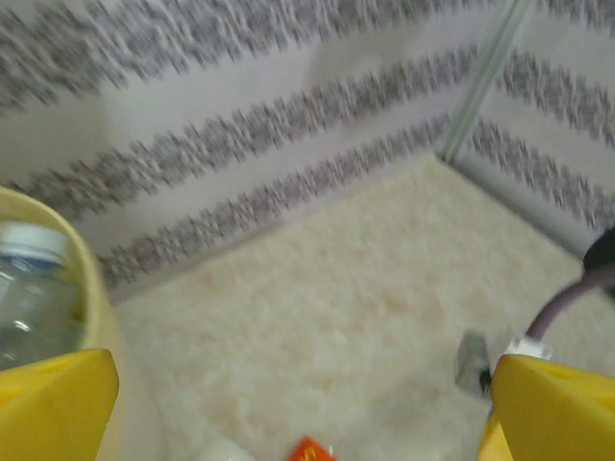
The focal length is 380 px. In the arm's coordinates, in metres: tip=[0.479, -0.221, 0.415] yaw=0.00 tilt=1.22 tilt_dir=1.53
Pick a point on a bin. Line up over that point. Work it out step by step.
Bin: pixel (133, 437)
Spot straight below the gripper: below the image
Offset right in the image ≈ -0.099 m
Offset up in the image ≈ 0.036 m
Image right, in the arm's axes = (cos(yaw), sin(yaw)) = (cos(0.00), sin(0.00)) = (1.000, 0.000)
Image up, in the arm's axes = (-sin(yaw), cos(yaw)) = (0.000, 1.000)
Move = offset right × image right + offset up × image up = -0.099 × (1.000, 0.000) + 0.036 × (0.000, 1.000) = (-0.099, 0.036) m
New position = tip + move = (0.479, -0.221) + (-0.099, 0.036) = (0.380, -0.185) m
Distance to move = √((-0.099)² + 0.036²) = 0.105 m
Lined up to begin with (within 0.02 m)? 0.105 ≥ 0.02, so no
